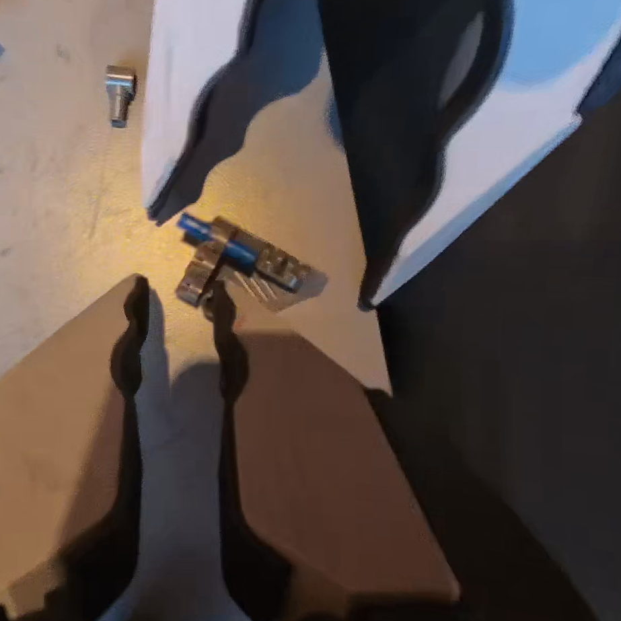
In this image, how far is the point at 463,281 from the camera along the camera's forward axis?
273 millimetres

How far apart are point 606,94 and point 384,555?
0.345ft

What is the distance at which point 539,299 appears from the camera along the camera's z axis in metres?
0.270

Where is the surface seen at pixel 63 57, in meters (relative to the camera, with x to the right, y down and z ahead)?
(-0.076, -0.077, 0.155)

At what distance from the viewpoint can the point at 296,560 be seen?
0.221 feet

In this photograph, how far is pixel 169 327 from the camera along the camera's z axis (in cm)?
16.0

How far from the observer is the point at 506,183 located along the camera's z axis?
0.142 m

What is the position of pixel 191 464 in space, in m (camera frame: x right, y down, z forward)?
(-0.038, 0.047, 0.160)

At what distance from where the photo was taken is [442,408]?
270mm

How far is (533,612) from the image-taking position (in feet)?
0.223

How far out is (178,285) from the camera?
15.6 cm

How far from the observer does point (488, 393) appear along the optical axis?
0.269 m

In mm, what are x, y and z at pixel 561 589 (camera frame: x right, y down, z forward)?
(28, 33, 72)
